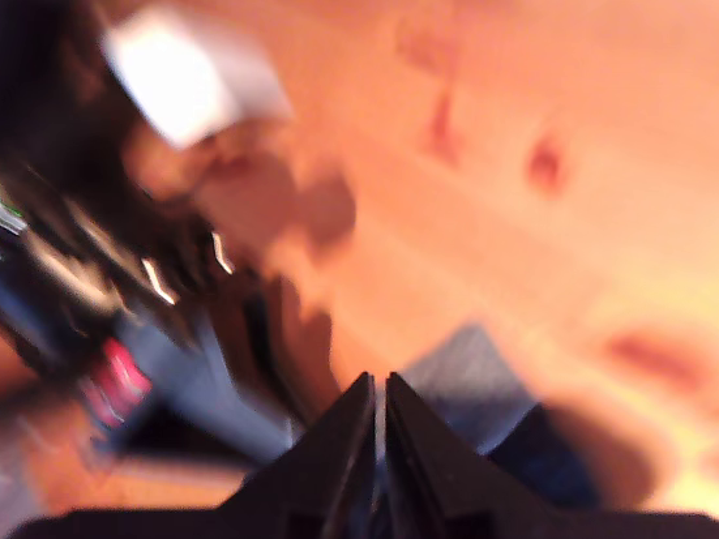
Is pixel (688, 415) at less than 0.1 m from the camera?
no
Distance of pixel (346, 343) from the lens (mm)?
~284 mm
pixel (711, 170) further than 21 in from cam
no
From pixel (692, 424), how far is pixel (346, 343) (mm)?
~146 mm
